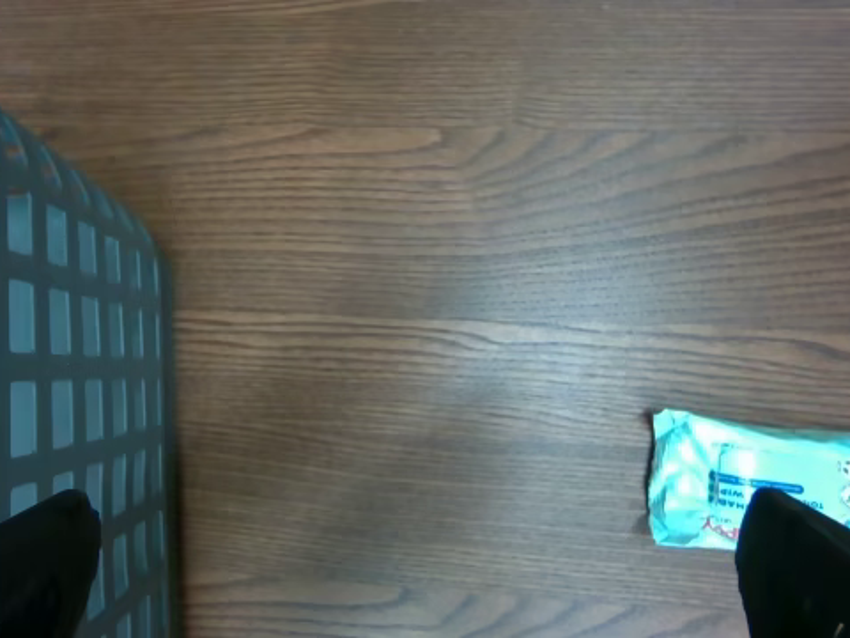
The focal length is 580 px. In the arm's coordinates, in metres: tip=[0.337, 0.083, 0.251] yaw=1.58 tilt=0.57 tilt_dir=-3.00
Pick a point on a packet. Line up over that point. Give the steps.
Packet: pixel (723, 459)
Where the gripper would land: (434, 422)
Error right in the picture ≈ 0.158 m
Error up in the picture ≈ -0.017 m
Picture right, in the arm's axes = (cos(yaw), sin(yaw)) = (cos(1.58), sin(1.58)) = (-0.009, 1.000)
Picture up, in the arm's axes = (-sin(yaw), cos(yaw)) = (-1.000, -0.009)
Move = error right × picture right + error up × picture up = 0.158 × (-0.009, 1.000) + (-0.017) × (-1.000, -0.009) = (0.016, 0.158) m
New position = tip + move = (0.337, 0.083) + (0.016, 0.158) = (0.353, 0.241) m
Distance to move = √(0.016² + 0.158²) = 0.159 m
Already lined up (within 0.02 m)? 0.159 ≥ 0.02, so no
